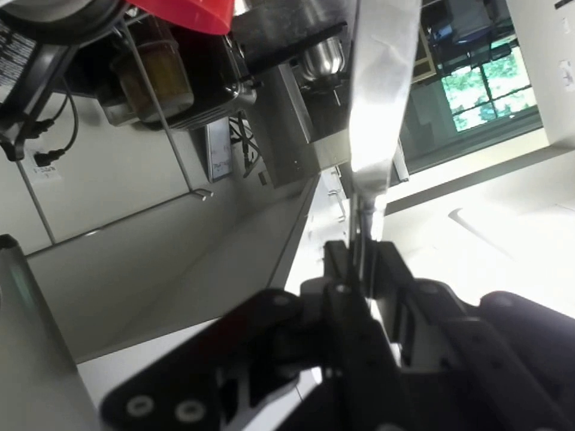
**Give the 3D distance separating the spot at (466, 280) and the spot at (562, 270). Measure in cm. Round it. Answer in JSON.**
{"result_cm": 67}

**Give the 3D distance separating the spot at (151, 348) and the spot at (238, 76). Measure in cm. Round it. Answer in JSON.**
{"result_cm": 74}

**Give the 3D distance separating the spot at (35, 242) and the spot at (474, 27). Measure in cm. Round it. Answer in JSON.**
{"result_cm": 514}

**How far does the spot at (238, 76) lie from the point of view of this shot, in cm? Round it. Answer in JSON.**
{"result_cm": 101}

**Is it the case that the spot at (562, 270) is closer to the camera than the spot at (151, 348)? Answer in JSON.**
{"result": false}

